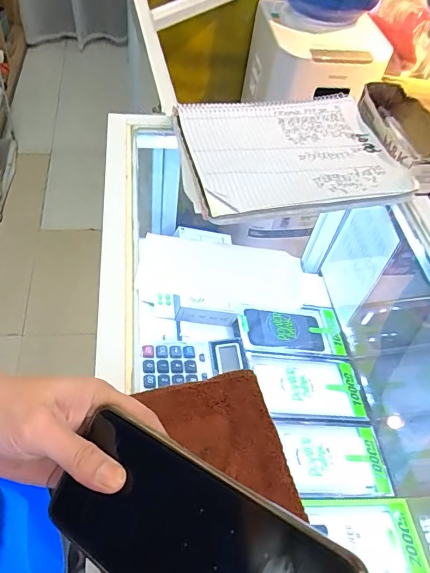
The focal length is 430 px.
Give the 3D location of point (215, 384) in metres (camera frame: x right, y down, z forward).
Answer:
(0.000, 0.084, 0.354)

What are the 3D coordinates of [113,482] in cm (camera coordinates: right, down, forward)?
(-5.7, 11.1, 22.6)

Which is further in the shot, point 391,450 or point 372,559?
point 391,450

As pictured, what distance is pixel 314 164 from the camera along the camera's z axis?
1.850ft

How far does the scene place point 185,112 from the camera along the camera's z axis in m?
0.578

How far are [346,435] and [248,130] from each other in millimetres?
460

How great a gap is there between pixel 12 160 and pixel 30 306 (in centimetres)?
93.2

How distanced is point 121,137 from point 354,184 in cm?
31.0

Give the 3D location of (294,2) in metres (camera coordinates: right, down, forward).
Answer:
(0.210, -0.762, 1.280)

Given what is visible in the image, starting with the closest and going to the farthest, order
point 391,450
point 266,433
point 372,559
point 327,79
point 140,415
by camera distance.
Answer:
point 140,415
point 266,433
point 372,559
point 391,450
point 327,79

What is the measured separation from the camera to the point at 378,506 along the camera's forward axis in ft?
1.860

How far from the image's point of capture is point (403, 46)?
142.1cm

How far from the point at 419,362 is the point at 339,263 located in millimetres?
268

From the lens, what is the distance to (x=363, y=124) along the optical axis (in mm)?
627

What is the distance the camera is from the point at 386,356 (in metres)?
0.748

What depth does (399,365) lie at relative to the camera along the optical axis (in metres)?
0.733

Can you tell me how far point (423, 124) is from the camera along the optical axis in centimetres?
65.1

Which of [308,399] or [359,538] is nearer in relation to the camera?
[359,538]

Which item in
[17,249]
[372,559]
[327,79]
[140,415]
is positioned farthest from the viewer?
[17,249]

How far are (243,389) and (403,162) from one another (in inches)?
14.90

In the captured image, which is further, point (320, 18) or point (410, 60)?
point (410, 60)

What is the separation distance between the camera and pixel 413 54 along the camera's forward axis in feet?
4.696

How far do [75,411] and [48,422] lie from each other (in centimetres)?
2.4
